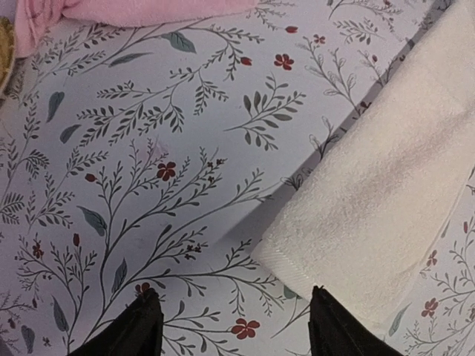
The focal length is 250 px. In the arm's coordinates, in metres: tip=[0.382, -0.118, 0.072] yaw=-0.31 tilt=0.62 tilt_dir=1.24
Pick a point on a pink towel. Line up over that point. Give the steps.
Pink towel: at (139, 15)
Spot straight below the gripper: (235, 269)
Error right in the image ≈ -0.085 m
Error up in the image ≈ 0.211 m
Image right, in the arm's axes = (cos(yaw), sin(yaw)) = (cos(-0.31), sin(-0.31)) = (0.952, -0.305)
Image up, in the arm's axes = (-sin(yaw), cos(yaw)) = (0.305, 0.952)
Move = error right × image right + error up × image up = -0.085 × (0.952, -0.305) + 0.211 × (0.305, 0.952) = (-0.017, 0.227) m
Goal = tip + move = (0.382, -0.118) + (-0.017, 0.227) = (0.365, 0.109) m
Length of the move = √((-0.017)² + 0.227²) = 0.228 m
Already lined up (within 0.02 m)? 0.228 ≥ 0.02, so no
